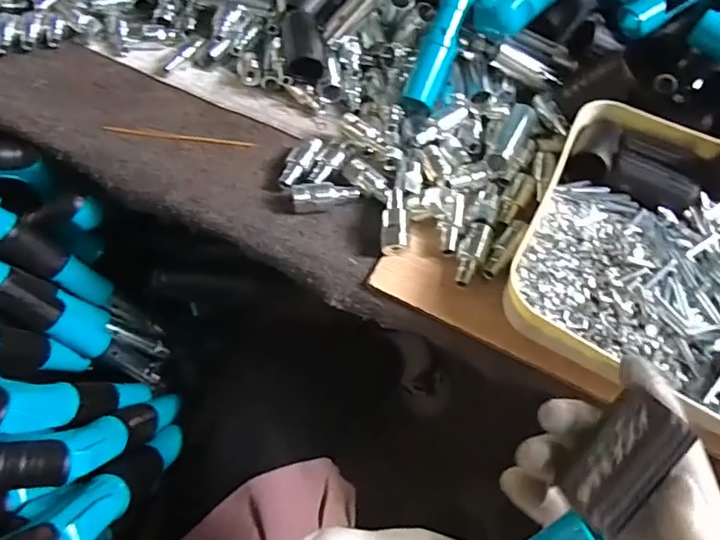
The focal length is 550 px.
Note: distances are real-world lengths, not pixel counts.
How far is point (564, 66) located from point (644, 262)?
8.02 inches

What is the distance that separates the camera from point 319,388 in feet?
2.267

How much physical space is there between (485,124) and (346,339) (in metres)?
0.342

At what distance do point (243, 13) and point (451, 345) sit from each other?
15.06 inches

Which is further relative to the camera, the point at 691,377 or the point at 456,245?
the point at 456,245

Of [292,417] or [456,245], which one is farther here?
[292,417]

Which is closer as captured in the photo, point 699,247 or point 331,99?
point 699,247

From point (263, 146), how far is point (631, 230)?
30.7 cm

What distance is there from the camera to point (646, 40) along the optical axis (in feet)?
1.408

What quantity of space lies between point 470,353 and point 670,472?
172 millimetres

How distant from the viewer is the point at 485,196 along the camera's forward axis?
42.7cm

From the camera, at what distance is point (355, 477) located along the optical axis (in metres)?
0.731

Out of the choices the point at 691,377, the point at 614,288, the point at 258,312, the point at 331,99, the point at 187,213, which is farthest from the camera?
the point at 258,312

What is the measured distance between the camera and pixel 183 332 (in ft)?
2.098

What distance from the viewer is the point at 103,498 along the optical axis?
1.341 feet

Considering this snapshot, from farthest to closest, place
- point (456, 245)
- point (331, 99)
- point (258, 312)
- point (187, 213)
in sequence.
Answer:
point (258, 312)
point (331, 99)
point (187, 213)
point (456, 245)

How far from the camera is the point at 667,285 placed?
0.351 meters

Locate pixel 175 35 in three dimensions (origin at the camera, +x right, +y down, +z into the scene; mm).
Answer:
(-185, -239, 545)

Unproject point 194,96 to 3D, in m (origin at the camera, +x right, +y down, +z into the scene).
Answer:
(-0.156, -0.167, 0.517)

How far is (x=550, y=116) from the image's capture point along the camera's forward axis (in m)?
0.460

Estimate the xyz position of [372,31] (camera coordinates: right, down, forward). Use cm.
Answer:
(1.3, -22.8, 50.2)

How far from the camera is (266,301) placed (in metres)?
0.630

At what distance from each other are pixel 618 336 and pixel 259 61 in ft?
1.300
